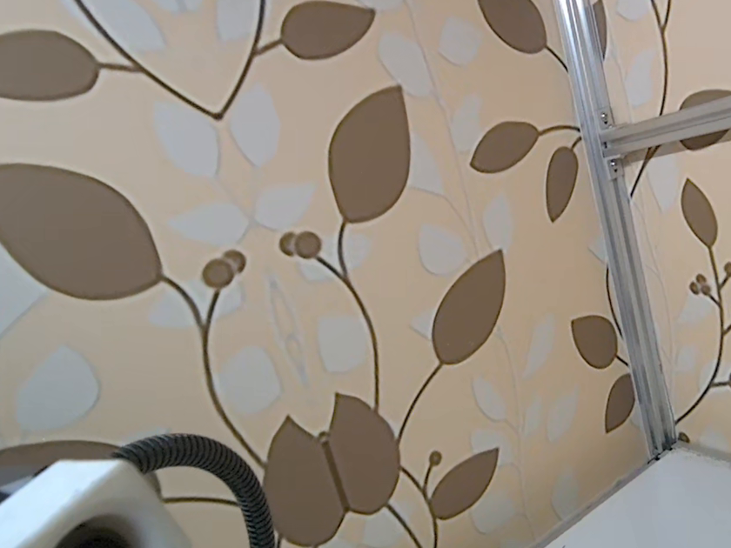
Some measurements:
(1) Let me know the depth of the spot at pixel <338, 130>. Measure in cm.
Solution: 65.8cm, roughly.
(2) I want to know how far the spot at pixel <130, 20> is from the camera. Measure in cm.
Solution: I'd estimate 58.9cm.
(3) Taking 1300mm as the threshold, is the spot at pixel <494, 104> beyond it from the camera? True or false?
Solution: False.
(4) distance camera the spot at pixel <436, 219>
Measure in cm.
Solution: Close to 70.0cm.
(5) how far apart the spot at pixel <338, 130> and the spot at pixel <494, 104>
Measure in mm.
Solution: Estimated: 212mm.
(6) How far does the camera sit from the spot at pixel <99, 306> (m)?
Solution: 0.578m, roughly.
